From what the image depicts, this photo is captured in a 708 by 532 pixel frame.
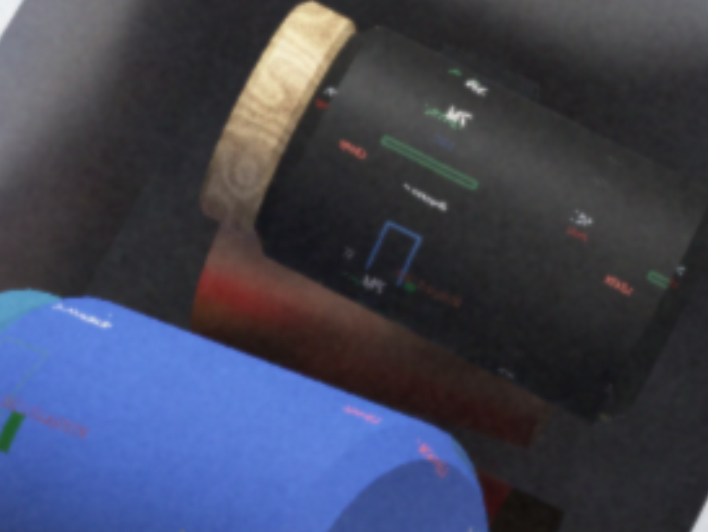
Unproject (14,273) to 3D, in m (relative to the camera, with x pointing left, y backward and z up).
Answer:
(0.090, -0.872, -0.002)

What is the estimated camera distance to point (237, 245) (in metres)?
0.864

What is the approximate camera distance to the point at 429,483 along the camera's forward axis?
27.82 inches

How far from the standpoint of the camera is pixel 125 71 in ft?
2.905

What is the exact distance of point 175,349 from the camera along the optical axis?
734 millimetres

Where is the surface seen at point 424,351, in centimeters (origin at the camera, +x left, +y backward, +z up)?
(-1.8, -86.7, -2.2)

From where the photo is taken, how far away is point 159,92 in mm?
935

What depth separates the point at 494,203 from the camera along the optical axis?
782 mm

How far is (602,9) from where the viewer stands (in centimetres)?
84.2

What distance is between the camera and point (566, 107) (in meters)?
0.904

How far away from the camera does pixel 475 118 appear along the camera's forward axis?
79.0cm

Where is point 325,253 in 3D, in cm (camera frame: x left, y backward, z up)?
(0.7, -79.5, 0.3)
